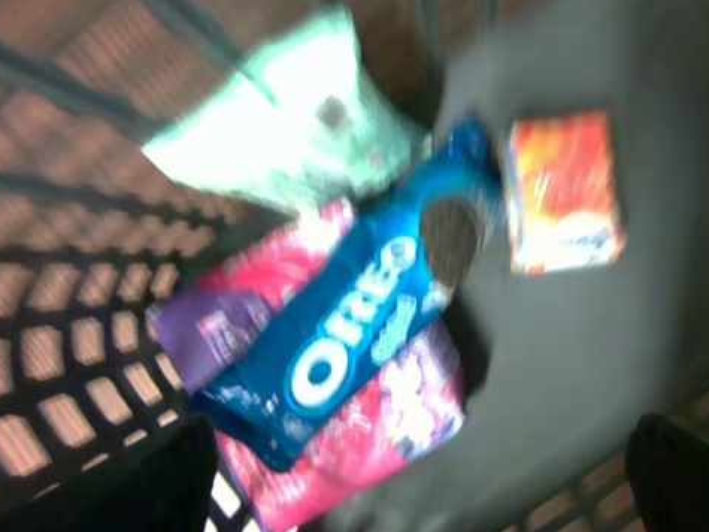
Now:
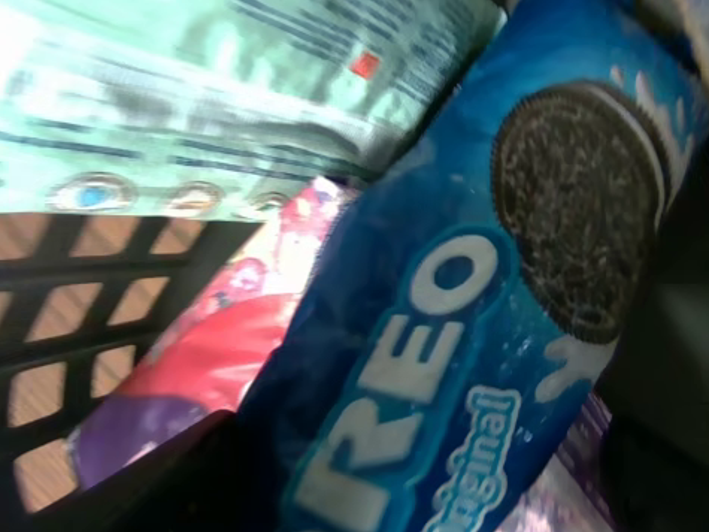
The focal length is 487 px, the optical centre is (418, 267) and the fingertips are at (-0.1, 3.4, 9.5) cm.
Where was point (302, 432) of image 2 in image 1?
[326, 301]
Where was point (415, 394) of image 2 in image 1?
[380, 294]
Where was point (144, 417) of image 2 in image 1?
[220, 297]
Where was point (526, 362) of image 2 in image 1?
[421, 289]
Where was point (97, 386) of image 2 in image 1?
[154, 287]
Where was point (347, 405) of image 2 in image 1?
[349, 292]
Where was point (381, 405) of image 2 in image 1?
[363, 295]
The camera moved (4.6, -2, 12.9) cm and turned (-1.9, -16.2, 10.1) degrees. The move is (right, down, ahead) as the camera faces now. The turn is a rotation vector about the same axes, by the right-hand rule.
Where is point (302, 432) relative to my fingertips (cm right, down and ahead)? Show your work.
Same point in image 1: (326, 301)
Lens distortion: small
With the camera's turn undone = (326, 301) rotated by (1.9, 16.2, -10.1) degrees = (470, 288)
Shift in x = 470 - 302 = 168 px
Pixels from centre = 470 - 418 = 52 px
Depth = (focal length · move right - pixels from centre · move ahead) / shift = (487 · 4.6 - 52 · 12.9) / 168 = (2240.2 - 670.8) / 168 = 1569.4 / 168 = 9.3 cm
Right of the camera = (x - centre x) · depth / focal length = (302 - 418) · 9.3 / 487 = -2.2 cm
Down from the camera = (y - centre y) · depth / focal length = (432 - 267) · 9.3 / 487 = 3.2 cm
From the fingertips = (right, down, depth) - fingertips = (-2.2, 3.2, 9.3) - (-0.1, 3.4, 9.5) = (-2.1, -0.2, -0.2) cm
If I closed now, would that point be between the fingertips? maybe
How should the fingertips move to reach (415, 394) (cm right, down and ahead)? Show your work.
Same point in image 1: (380, 294)
Lens distortion: small
With the camera's turn undone = (380, 294) rotated by (1.9, 16.2, -10.1) degrees = (522, 272)
Shift in y = 272 - 394 = -122 px
Pixels from centre = 272 - 267 = 5 px
Depth = (focal length · move down - pixels from centre · move ahead) / shift = (487 · (-2) - 5 · 12.9) / (-122) = (-974 - 64.5) / (-122) = -1038.5 / (-122) = 8.5 cm
Right of the camera = (x - centre x) · depth / focal length = (415 - 418) · 8.5 / 487 = -0.1 cm
Down from the camera = (y - centre y) · depth / focal length = (394 - 267) · 8.5 / 487 = 2.2 cm
From the fingertips = (right, down, depth) - fingertips = (-0.1, 2.2, 8.5) - (-0.1, 3.4, 9.5) = (0.0, -1.2, -1.0) cm
If I closed now, would that point be between the fingertips? maybe
